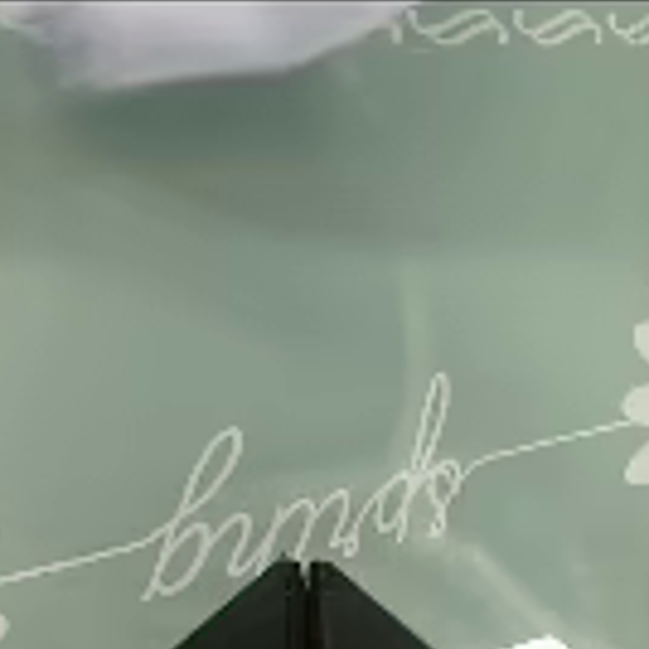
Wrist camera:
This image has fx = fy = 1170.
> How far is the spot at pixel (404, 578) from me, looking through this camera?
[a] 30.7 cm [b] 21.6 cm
[a]
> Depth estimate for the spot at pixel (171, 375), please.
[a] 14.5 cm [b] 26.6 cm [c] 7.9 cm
[b]
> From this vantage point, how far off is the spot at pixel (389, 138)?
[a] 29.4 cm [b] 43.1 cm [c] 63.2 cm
[a]
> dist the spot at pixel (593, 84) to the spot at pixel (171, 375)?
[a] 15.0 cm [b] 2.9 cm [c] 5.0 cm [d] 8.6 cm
[a]
